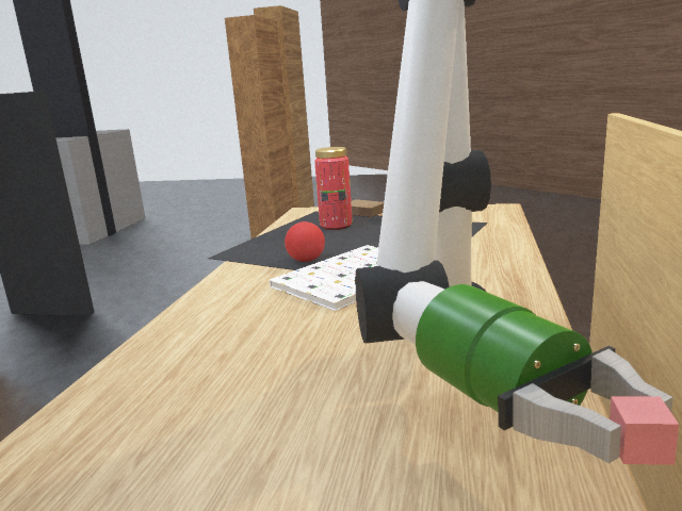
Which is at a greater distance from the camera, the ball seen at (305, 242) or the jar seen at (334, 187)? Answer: the jar
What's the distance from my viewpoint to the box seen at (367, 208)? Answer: 1.141 m
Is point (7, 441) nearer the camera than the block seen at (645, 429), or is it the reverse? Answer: the block seen at (645, 429)
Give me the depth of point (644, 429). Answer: 0.281 m
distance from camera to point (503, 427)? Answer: 0.321 m
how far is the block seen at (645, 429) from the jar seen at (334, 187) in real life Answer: 0.801 m
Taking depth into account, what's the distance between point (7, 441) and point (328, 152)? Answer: 0.697 m
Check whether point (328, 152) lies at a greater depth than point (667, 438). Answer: yep
